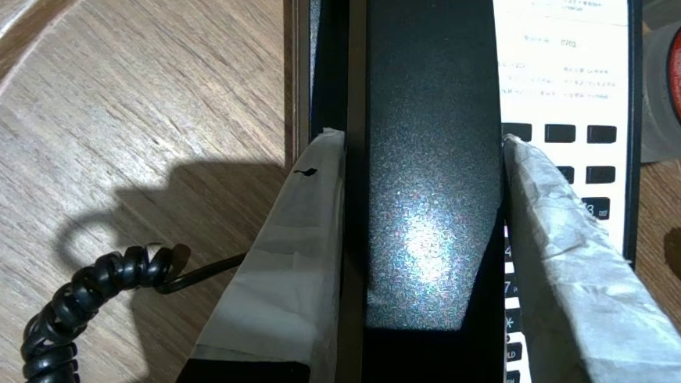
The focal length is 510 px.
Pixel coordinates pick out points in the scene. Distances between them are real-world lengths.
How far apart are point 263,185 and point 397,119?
0.134 meters

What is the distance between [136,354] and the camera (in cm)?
21.1

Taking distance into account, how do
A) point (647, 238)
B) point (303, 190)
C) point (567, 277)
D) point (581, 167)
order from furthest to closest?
point (647, 238) → point (581, 167) → point (303, 190) → point (567, 277)

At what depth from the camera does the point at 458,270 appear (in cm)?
9.6

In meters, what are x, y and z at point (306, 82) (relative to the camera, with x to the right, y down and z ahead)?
(-0.012, -0.038, 0.178)

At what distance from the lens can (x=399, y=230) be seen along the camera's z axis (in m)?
0.095

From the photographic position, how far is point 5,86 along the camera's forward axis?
20.0 cm

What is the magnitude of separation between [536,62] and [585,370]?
6.35 inches

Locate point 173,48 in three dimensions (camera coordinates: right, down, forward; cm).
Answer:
(-7.0, -6.0, 21.8)

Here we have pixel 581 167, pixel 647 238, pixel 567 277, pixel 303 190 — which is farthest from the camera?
pixel 647 238

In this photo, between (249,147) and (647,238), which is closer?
(249,147)

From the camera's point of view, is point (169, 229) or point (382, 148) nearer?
point (382, 148)

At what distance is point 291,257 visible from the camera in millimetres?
77

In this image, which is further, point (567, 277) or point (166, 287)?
point (166, 287)

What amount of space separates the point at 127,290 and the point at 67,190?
45 mm

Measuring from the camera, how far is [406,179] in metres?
0.096

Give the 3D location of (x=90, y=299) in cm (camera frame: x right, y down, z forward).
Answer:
(-9.0, 3.9, 19.1)

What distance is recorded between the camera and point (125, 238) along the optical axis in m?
0.210

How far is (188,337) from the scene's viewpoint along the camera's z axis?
0.217 meters

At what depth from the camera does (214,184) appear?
8.64 inches

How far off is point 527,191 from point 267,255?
4.6 cm

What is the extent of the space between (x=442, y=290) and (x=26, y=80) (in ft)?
0.611
